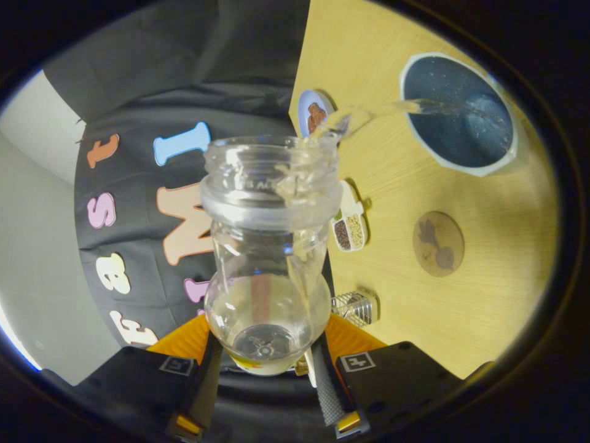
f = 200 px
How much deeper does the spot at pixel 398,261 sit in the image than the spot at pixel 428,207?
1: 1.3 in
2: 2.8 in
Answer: 2: 2.8 in
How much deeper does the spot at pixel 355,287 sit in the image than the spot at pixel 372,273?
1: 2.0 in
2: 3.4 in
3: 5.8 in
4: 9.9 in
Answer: 2: 3.4 in
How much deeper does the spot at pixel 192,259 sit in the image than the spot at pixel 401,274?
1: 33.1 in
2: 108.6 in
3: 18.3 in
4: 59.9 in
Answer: 3: 18.3 in
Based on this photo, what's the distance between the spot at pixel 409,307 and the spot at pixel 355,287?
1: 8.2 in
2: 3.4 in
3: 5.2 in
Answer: 1: 8.2 in
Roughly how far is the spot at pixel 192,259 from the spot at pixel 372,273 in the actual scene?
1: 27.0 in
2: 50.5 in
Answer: 1: 27.0 in
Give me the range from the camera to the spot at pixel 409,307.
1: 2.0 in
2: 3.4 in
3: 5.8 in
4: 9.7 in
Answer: 4: 9.7 in
